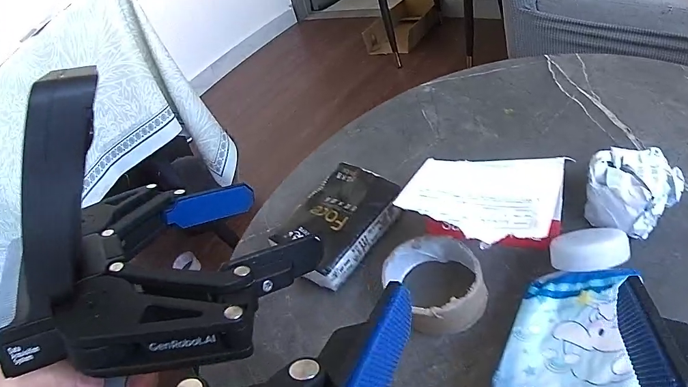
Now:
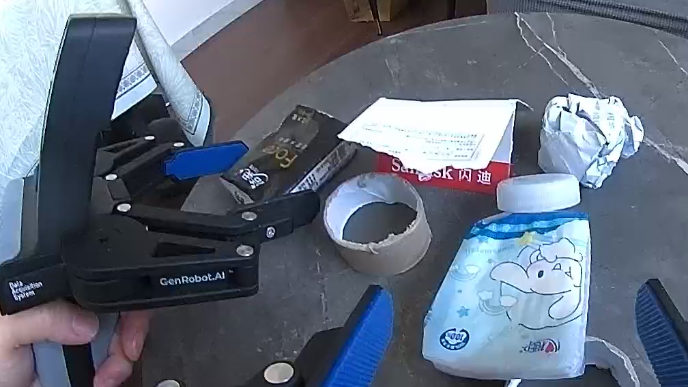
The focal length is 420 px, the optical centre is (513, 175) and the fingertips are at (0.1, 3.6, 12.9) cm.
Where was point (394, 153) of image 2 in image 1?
[454, 222]
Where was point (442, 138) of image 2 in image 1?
[498, 203]
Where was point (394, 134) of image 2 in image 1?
[450, 200]
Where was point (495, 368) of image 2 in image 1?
out of view
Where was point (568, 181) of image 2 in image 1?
[618, 238]
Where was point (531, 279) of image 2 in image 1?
[592, 337]
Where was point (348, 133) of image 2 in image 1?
[404, 200]
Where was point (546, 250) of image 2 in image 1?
[604, 309]
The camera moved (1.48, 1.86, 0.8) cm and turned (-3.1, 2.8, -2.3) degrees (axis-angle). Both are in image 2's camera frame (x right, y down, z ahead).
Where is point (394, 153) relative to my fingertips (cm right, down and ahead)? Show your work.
Same point in image 1: (454, 222)
Lens distortion: small
With the camera's turn undone = (454, 222) rotated by (3.1, -2.8, 2.3) degrees = (432, 197)
Disparity in y = 197 - 153 = 44 px
Pixels from centre = 197 - 175 = 22 px
Depth = (focal length * move down - pixels from centre * move ahead) / disparity = (420 * 1.86 - 22 * 0.8) / 44 = (781.2 - 17.6) / 44 = 763.6 / 44 = 17.4 cm
Right of the camera = (x - centre x) * depth / focal length = (394 - 513) * 17.4 / 420 = -4.9 cm
Down from the camera = (y - centre y) * depth / focal length = (153 - 175) * 17.4 / 420 = -0.9 cm
From the fingertips = (right, down, depth) - fingertips = (-4.9, -0.9, 17.4) - (0.1, 3.6, 12.9) = (-5.0, -4.5, 4.5) cm
If I closed now, would that point be between the fingertips? no
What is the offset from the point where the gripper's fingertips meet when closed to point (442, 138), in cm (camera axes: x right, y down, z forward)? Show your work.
Same point in image 1: (498, 203)
Lens distortion: small
With the camera's turn undone = (498, 203) rotated by (3.1, -2.8, 2.3) degrees = (477, 179)
Disparity in y = 179 - 138 = 41 px
Pixels from centre = 179 - 175 = 4 px
Depth = (focal length * move down - pixels from centre * move ahead) / disparity = (420 * 1.86 - 4 * 0.8) / 41 = (781.2 - 3.2) / 41 = 778 / 41 = 19.0 cm
Right of the camera = (x - centre x) * depth / focal length = (442 - 513) * 19.0 / 420 = -3.2 cm
Down from the camera = (y - centre y) * depth / focal length = (138 - 175) * 19.0 / 420 = -1.7 cm
From the fingertips = (right, down, depth) - fingertips = (-3.2, -1.7, 19.0) - (0.1, 3.6, 12.9) = (-3.3, -5.3, 6.1) cm
If I closed now, would that point be between the fingertips? no
